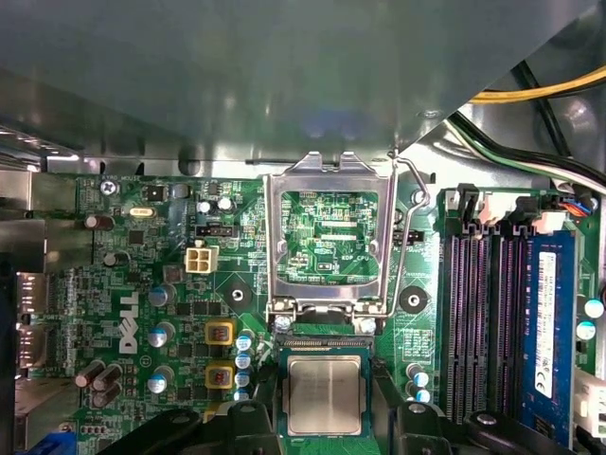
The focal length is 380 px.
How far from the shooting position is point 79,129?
120 millimetres

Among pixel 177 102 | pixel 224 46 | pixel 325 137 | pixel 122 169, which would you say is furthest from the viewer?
pixel 122 169

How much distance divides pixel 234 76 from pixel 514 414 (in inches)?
6.55

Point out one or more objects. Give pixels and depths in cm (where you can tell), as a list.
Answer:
- load plate (330, 170)
- cpu (324, 392): 15.1 cm
- motherboard socket (322, 342): 15.5 cm

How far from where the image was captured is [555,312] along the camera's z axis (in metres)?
0.136

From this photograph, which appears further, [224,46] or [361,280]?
[361,280]

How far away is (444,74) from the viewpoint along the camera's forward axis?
0.070 m

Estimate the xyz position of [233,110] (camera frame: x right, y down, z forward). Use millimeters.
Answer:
(-18, -31, 96)

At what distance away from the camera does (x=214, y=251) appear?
0.502ft

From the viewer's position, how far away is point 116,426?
15.9 centimetres

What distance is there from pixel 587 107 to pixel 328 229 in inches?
5.25

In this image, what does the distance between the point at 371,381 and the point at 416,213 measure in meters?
0.071

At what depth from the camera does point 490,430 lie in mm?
98

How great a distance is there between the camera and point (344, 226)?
160 mm

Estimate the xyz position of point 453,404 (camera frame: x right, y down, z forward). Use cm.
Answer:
(6.3, 7.3, 15.7)

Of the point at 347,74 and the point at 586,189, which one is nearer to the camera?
the point at 347,74

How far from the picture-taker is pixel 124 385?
159 mm

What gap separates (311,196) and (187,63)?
0.313ft
